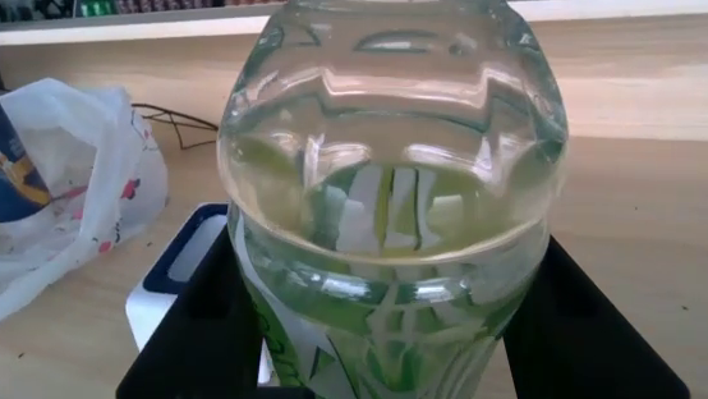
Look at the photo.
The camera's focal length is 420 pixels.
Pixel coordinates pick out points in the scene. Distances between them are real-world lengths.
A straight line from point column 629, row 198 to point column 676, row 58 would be 176 millimeters long.
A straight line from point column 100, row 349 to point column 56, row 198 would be 255 millimeters long.
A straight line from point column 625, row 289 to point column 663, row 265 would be 45 millimeters long.
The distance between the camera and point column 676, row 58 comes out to 439 millimeters.
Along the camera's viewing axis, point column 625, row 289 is 298 millimeters out.
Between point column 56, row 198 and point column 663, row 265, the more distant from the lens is point column 56, row 198.
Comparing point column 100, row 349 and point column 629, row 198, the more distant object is point column 629, row 198.
